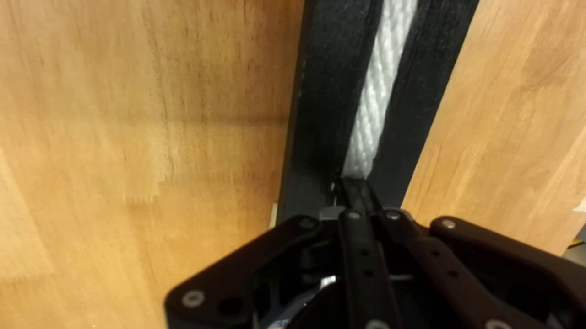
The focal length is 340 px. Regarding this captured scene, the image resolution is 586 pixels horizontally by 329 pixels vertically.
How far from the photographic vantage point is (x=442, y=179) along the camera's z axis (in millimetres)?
256

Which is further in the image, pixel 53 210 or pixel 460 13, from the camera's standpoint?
pixel 53 210

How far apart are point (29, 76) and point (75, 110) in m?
0.025

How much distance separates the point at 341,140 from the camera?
15.1 cm

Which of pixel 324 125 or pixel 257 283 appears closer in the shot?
pixel 257 283

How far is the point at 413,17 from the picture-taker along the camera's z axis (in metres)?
0.128

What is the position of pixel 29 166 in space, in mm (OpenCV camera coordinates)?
(-151, 0, 191)

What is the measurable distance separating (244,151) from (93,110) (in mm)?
85

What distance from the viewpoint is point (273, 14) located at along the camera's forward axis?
0.171 meters

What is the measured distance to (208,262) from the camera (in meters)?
0.258

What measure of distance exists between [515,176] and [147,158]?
0.274 meters

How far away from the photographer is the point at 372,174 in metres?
0.165

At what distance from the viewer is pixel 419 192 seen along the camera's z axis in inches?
10.20

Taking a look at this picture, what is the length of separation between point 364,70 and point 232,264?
9.0cm

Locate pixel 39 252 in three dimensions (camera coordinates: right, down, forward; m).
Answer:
(-0.171, 0.058, 0.225)

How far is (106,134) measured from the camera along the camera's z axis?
189mm

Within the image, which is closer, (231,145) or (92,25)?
(92,25)
